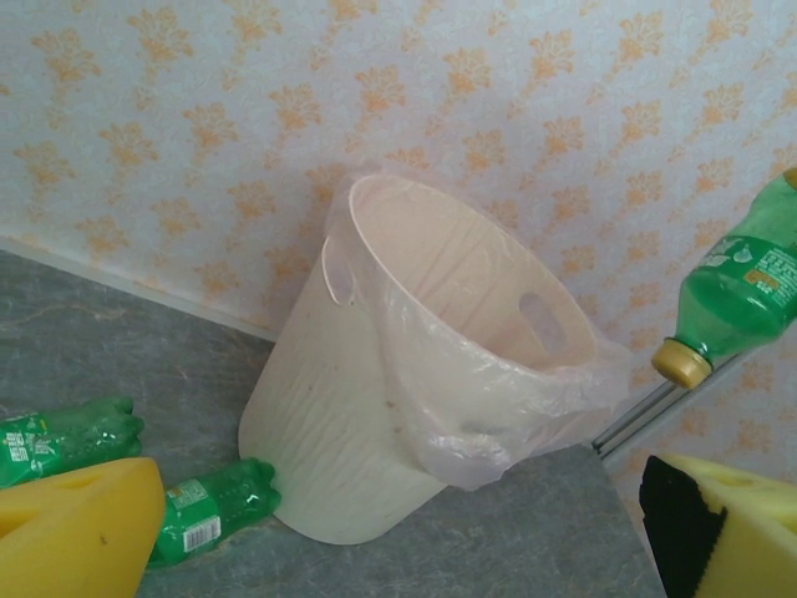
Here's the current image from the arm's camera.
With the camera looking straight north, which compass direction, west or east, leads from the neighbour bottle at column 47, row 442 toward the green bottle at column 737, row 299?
east
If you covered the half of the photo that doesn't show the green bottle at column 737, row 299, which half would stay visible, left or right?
right
